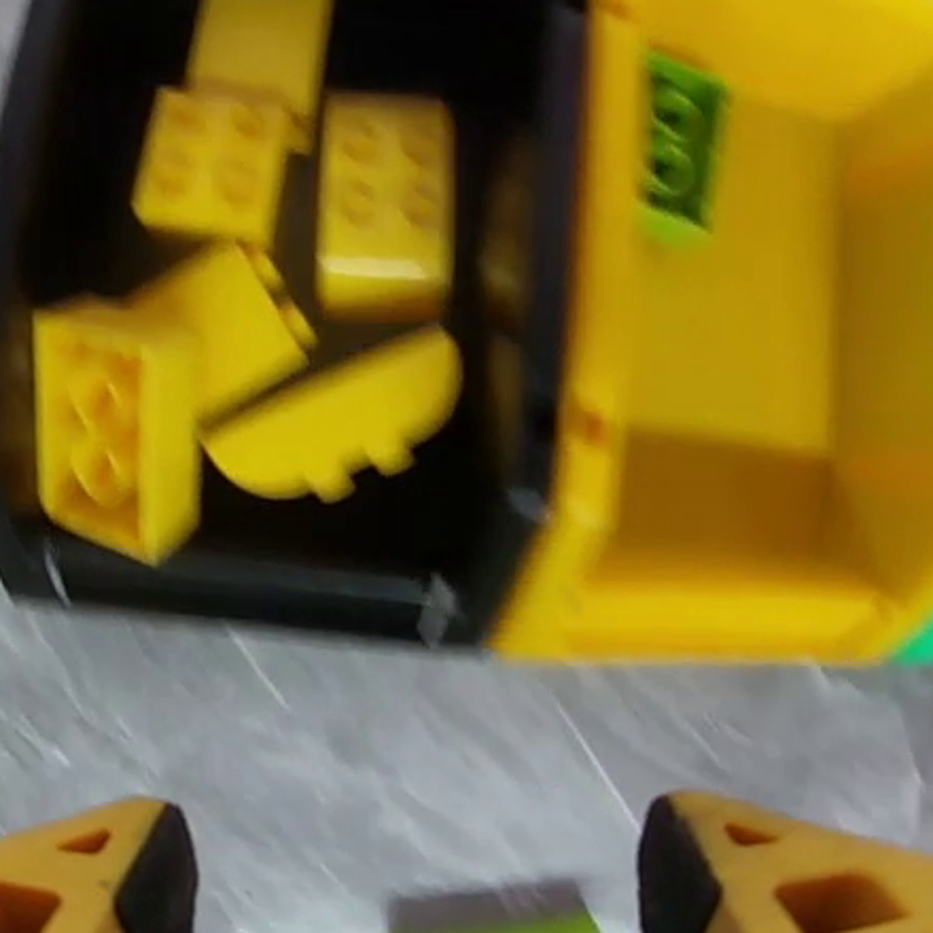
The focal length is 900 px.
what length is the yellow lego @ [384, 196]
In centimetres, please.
6
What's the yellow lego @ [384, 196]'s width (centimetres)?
3
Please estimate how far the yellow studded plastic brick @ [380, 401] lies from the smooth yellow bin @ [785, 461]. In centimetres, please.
13
